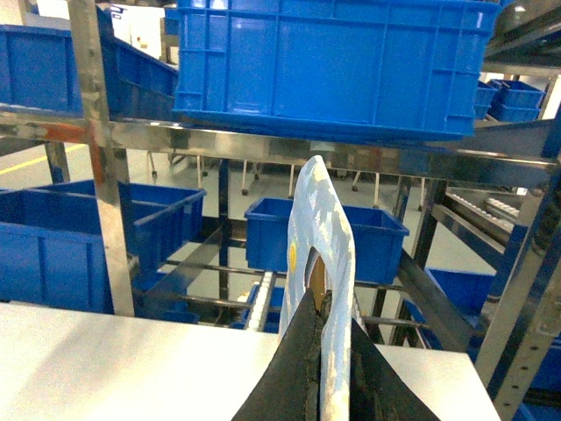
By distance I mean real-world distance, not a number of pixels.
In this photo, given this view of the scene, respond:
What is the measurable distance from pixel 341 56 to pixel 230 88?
0.15m

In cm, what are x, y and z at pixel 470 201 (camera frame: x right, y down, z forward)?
(70.5, -6.3, 136.2)

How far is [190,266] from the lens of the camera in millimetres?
997

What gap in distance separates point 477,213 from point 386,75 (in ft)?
2.23

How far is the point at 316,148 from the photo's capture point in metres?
0.47

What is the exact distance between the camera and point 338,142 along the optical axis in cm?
46.7

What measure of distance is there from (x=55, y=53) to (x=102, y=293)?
532mm

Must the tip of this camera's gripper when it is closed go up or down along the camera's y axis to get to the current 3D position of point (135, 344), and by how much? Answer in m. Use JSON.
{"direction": "down", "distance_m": 0.187}

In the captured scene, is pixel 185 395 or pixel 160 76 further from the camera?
pixel 160 76

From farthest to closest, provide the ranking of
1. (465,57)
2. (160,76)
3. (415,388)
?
(160,76) > (415,388) > (465,57)

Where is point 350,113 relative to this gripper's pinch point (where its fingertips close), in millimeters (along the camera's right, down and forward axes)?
(70, -157, 350)

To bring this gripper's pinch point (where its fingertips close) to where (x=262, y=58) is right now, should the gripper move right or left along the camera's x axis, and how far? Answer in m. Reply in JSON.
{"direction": "left", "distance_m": 0.042}

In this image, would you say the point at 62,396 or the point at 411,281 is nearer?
the point at 62,396

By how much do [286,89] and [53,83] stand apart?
0.63 m

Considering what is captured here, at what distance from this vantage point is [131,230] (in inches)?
23.21

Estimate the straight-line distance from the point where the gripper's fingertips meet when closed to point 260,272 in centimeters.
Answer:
107.6

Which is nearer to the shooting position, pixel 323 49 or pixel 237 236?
pixel 323 49

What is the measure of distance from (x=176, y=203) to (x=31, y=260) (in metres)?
0.43

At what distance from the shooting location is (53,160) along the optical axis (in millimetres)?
1349

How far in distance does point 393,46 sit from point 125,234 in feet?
1.58

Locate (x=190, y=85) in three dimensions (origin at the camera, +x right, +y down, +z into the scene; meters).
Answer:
(-0.129, -0.174, 0.458)

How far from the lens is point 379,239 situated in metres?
1.02

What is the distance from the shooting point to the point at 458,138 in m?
0.45

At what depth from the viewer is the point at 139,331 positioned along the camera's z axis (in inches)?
23.62

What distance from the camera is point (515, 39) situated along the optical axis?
0.85m

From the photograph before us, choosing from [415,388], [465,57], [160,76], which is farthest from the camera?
[160,76]

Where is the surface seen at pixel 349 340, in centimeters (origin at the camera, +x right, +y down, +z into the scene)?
(1.3, 2.6, 7.5)
